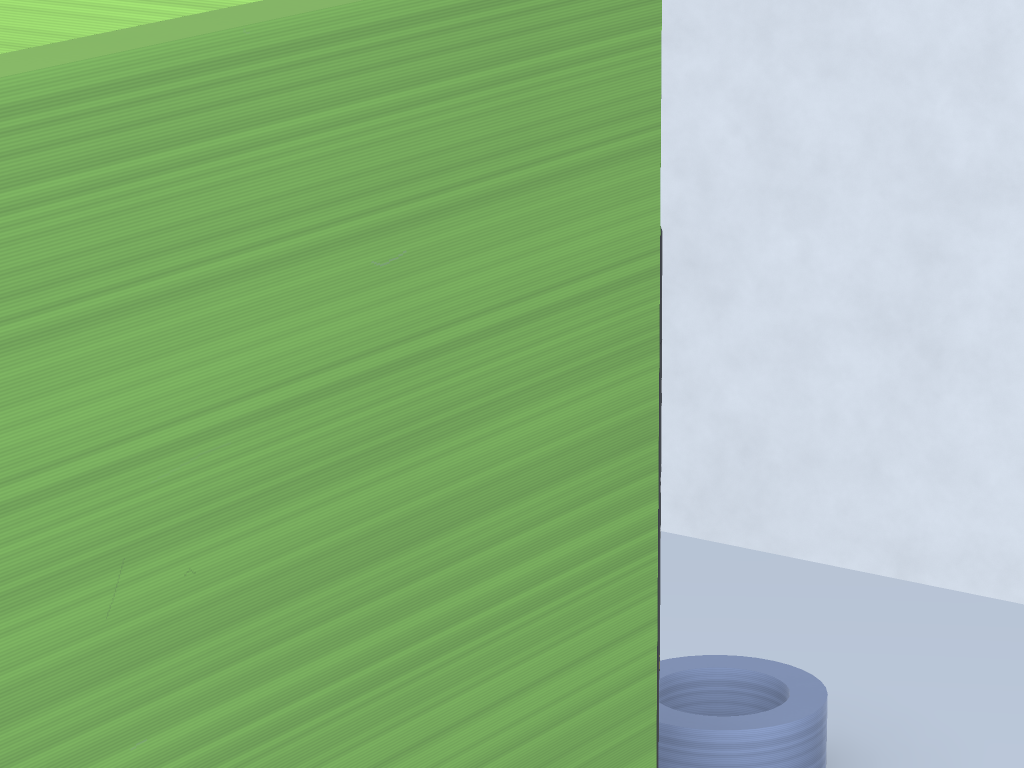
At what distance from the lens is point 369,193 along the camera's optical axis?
45.7 centimetres

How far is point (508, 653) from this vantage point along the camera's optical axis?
1.654ft

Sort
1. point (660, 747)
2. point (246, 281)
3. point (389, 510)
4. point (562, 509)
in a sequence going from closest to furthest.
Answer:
1. point (246, 281)
2. point (389, 510)
3. point (562, 509)
4. point (660, 747)

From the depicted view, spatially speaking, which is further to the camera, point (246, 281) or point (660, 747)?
point (660, 747)

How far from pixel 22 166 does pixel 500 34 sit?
0.101m

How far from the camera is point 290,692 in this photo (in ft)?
1.505

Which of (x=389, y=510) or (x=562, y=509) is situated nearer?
(x=389, y=510)

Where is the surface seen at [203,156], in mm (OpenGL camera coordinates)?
(-40, 29, -426)

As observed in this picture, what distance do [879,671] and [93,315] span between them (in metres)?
0.448

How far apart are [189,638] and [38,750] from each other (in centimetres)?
3.0

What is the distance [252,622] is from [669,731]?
1.002 ft

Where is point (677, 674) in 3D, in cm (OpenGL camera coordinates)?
(3.9, -6.8, -77.5)

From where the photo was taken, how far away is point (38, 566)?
411 mm

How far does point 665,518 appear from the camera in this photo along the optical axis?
3.340 meters

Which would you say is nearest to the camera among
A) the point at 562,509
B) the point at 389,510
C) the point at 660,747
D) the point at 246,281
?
the point at 246,281

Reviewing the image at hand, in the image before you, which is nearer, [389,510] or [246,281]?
[246,281]

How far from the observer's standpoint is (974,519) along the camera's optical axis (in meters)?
3.205

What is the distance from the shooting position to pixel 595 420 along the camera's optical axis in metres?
0.515

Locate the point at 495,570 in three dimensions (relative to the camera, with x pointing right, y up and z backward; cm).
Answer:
(-0.2, -2.8, -49.8)

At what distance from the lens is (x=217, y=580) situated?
0.441 m

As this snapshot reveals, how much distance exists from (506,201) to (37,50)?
96 mm

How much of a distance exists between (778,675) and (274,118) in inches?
14.29

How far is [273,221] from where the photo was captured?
1.444ft
